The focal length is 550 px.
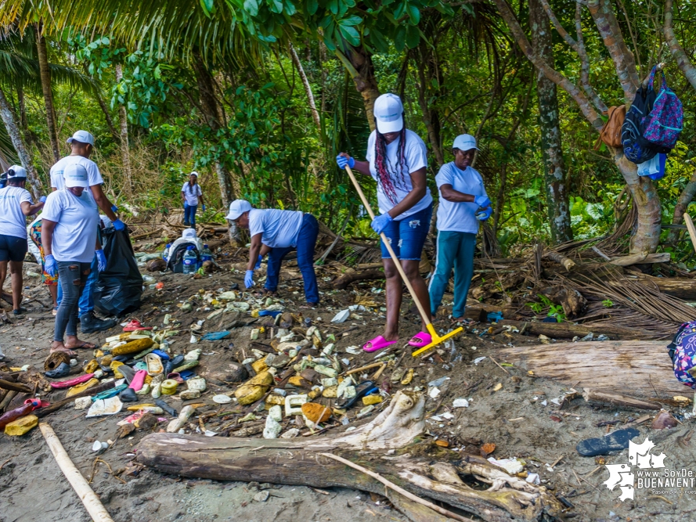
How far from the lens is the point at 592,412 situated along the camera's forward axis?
3151mm

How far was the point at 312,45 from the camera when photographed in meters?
11.1

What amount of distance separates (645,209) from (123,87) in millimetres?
5657

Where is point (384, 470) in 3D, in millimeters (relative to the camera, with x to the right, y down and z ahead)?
(186, 1063, 2766)

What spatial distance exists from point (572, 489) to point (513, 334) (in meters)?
2.08

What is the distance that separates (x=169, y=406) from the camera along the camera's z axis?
12.7 ft

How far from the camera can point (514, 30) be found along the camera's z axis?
514cm

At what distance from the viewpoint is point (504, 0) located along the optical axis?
5.12 meters

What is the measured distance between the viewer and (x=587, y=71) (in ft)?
16.2

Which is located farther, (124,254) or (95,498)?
(124,254)

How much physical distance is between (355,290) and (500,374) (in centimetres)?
291

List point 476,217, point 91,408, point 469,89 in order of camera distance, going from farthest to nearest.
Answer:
1. point 469,89
2. point 476,217
3. point 91,408

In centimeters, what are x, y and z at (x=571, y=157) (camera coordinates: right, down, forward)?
(350, -162, 857)

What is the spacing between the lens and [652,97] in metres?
4.12

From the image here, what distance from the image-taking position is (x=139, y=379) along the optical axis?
4234mm

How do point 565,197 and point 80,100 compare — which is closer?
point 565,197

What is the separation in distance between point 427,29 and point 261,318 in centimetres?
389

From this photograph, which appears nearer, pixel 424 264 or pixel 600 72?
pixel 424 264

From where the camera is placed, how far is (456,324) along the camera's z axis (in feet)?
15.2

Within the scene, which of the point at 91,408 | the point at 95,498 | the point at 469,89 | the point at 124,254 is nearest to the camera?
the point at 95,498

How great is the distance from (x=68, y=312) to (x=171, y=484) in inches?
94.1

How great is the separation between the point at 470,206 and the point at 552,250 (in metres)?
1.77

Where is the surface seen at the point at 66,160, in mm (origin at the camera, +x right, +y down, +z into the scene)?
(-2762, -982, 5316)
